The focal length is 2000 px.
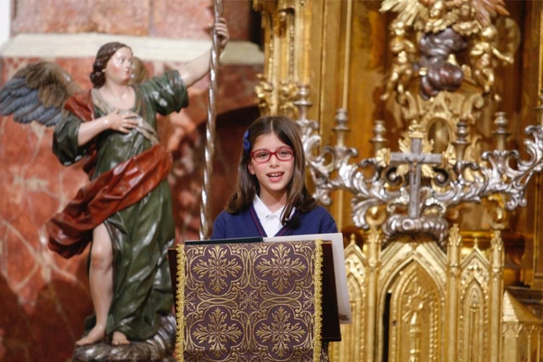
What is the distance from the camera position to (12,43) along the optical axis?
38.4 feet

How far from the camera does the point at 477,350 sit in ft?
29.6

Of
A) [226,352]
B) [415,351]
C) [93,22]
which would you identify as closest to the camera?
[226,352]

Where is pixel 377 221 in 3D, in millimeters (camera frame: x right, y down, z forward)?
(500, 191, 9464)

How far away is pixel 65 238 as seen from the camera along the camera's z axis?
9640 mm

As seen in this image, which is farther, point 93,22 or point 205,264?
point 93,22

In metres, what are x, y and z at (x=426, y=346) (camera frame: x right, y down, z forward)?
(0.71, 0.76, 9.17)

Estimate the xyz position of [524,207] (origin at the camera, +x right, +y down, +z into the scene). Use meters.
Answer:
(1.28, 0.14, 10.08)

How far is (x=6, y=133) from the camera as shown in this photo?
11.7 meters

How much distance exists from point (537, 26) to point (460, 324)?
1717 millimetres

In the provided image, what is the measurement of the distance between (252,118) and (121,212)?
2.62m

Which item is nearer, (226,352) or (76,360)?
(226,352)

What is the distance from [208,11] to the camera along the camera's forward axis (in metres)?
11.8

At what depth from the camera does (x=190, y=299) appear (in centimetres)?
525

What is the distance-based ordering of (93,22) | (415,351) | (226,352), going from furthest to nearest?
(93,22)
(415,351)
(226,352)

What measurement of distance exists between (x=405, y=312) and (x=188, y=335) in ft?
13.3

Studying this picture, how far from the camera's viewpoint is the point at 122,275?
31.2ft

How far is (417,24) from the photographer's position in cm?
983

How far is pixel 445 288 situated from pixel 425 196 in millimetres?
488

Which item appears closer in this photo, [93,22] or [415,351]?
[415,351]

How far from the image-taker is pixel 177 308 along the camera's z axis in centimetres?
528

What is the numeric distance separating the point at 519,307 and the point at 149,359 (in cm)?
176

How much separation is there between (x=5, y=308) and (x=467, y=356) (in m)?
3.50
